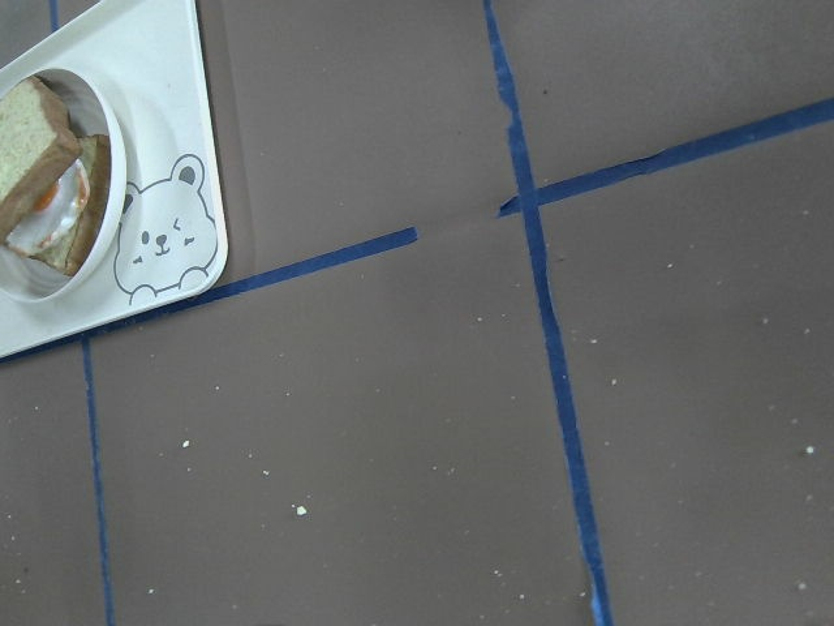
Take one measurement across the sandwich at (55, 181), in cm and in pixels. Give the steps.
True size ≈ 14.4 cm
Opposite edges: (55, 94), (55, 269)
Size in the image = 269 - 94 = 175 px
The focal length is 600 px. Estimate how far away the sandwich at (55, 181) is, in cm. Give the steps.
Distance from the camera = focal length * true size / size in the image = 600 * 14.4 / 175 = 49.4 cm
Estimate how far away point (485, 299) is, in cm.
35.3
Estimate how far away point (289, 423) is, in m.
0.41
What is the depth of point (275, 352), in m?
0.42
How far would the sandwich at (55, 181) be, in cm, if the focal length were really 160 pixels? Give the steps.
Distance from the camera = focal length * true size / size in the image = 160 * 14.4 / 175 = 13.2 cm
